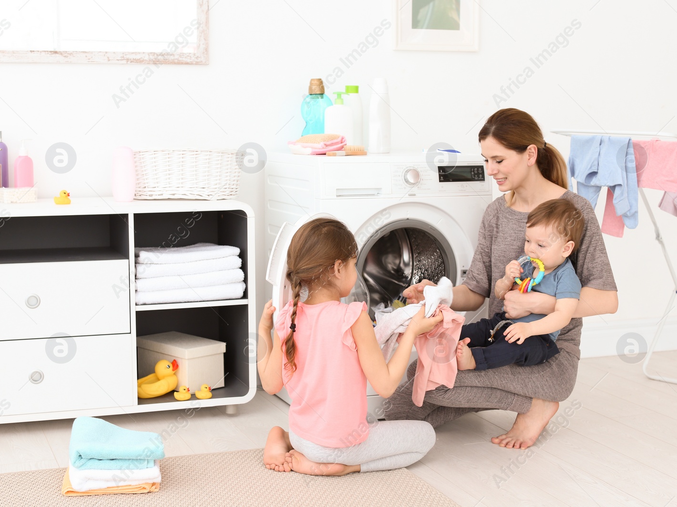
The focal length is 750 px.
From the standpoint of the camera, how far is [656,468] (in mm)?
2113

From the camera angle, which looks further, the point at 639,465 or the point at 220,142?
the point at 220,142

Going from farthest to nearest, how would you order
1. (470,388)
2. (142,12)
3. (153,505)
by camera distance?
(142,12) → (470,388) → (153,505)

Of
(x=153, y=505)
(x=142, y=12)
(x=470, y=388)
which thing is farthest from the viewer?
(x=142, y=12)

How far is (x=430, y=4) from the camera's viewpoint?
117 inches

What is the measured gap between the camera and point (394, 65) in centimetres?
299

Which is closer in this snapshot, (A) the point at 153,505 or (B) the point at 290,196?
(A) the point at 153,505

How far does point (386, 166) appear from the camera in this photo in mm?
2409

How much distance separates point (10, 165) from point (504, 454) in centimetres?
187

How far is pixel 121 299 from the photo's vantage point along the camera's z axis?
7.68 ft

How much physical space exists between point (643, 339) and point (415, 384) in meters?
1.73

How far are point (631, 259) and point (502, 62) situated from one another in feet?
3.56

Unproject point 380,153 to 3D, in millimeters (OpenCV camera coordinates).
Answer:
(152, -362, 2723)

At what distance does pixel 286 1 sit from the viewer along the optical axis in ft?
9.22

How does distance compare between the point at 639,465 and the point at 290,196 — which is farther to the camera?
the point at 290,196

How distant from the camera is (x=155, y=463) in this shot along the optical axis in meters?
1.93

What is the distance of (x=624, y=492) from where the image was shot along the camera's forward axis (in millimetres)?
1945

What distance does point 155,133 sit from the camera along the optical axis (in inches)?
107

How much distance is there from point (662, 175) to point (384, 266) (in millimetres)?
965

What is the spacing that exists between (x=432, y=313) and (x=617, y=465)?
701 mm

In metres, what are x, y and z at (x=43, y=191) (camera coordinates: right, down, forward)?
(-1.02, -0.21, 2.61)

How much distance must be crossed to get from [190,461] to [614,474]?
3.86ft

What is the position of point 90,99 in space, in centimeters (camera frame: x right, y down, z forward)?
(-86, -54, 262)
